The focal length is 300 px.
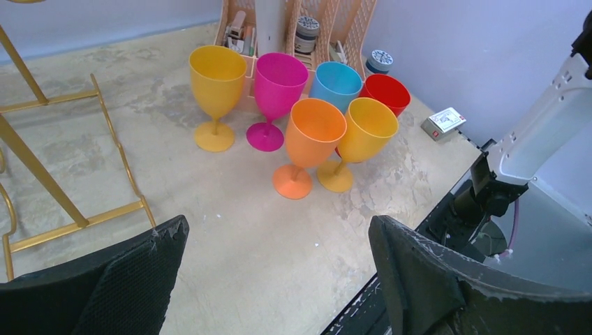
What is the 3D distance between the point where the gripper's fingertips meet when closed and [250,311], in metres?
0.318

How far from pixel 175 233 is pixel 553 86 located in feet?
1.551

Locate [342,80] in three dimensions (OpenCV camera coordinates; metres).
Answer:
(0.074, -0.158, 0.528)

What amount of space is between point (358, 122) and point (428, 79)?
44.3cm

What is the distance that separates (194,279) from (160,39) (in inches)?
22.12

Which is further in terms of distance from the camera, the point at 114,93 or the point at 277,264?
the point at 114,93

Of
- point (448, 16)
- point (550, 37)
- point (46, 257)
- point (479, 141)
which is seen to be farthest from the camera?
point (479, 141)

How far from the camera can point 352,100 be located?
464 mm

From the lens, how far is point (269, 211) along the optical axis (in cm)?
50.5

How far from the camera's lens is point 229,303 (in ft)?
1.342

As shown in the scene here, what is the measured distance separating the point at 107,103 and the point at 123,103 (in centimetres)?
2.5

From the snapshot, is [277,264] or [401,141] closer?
[277,264]

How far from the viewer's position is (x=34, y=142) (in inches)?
18.46

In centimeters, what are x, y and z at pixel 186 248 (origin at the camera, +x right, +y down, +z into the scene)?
(-16.6, 11.4, 43.6)

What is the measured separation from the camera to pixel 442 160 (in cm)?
69.6

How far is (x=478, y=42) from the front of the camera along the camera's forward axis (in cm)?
69.1

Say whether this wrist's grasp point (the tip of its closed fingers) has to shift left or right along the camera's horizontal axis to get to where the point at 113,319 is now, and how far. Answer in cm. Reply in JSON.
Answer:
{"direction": "left", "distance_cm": 4.8}

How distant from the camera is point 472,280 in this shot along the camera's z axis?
0.073 meters

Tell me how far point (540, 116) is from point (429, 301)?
0.430m

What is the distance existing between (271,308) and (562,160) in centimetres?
72.9

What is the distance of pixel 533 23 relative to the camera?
606 millimetres

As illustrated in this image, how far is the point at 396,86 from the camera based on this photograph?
53.2 cm

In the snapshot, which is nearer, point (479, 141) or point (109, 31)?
point (109, 31)

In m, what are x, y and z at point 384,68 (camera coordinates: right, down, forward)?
(0.211, -0.257, 0.752)

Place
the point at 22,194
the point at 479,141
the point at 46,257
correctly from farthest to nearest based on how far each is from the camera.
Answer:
the point at 479,141 → the point at 22,194 → the point at 46,257

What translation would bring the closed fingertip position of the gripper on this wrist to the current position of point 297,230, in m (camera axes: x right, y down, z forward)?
(0.002, 0.075, 0.351)

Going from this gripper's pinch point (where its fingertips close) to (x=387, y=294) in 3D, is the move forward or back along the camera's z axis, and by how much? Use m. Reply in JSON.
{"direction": "back", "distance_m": 0.021}
